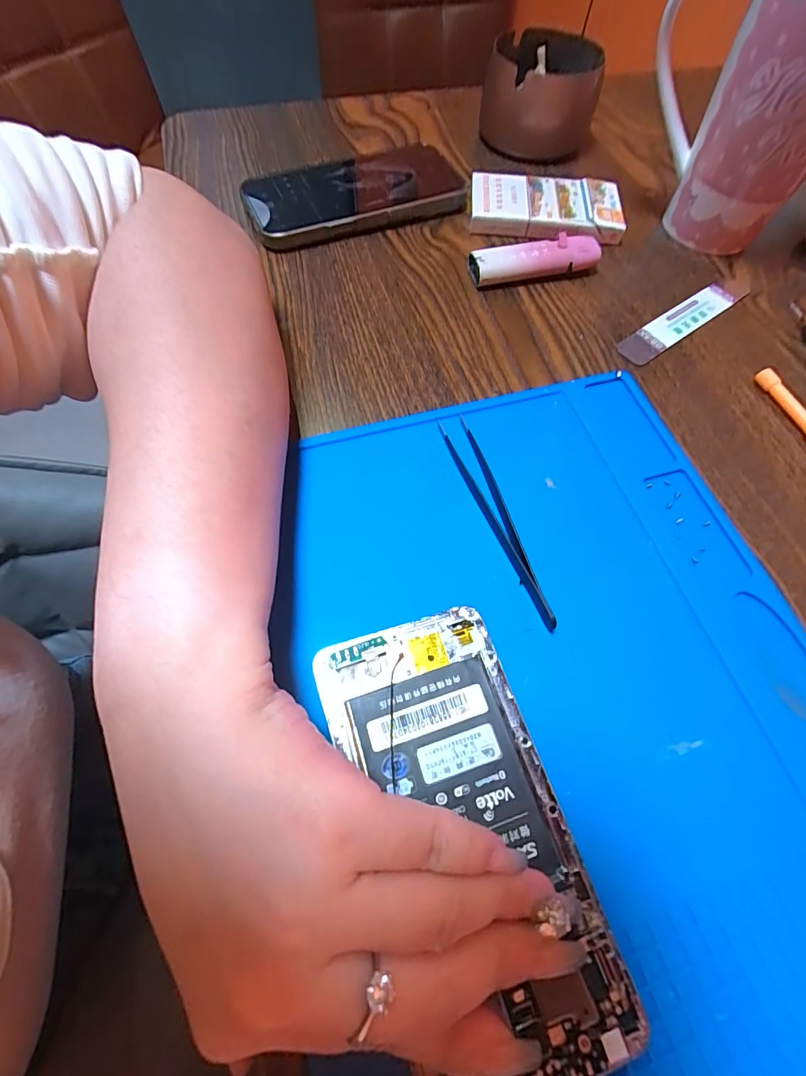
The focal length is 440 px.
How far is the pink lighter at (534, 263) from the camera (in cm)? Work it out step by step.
Edge pixels: (468, 270), (600, 246)
Physical span across the line of sight ≈ 8.7 cm
Span in the image = √((600 - 468)² + (270 - 246)²) = 134 px
Depth = focal length · physical span / span in the image = 440 · 8.7 / 134 = 28.6 cm
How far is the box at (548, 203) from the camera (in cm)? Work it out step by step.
Edge pixels: (470, 201), (623, 213)
Physical span across the line of sight ≈ 10.8 cm
Span in the image = √((623 - 470)² + (213 - 201)²) = 153 px
Depth = focal length · physical span / span in the image = 440 · 10.8 / 153 = 31.1 cm
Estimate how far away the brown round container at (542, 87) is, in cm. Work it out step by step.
Edge pixels: (539, 27), (539, 163)
Physical span across the line of sight ≈ 10.7 cm
Span in the image = 163 - 27 = 136 px
Depth = focal length · physical span / span in the image = 440 · 10.7 / 136 = 34.6 cm
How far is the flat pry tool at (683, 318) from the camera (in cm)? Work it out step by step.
Edge pixels: (624, 358), (741, 281)
Physical span across the line of sight ≈ 8.7 cm
Span in the image = √((741 - 624)² + (358 - 281)²) = 140 px
Depth = focal length · physical span / span in the image = 440 · 8.7 / 140 = 27.3 cm
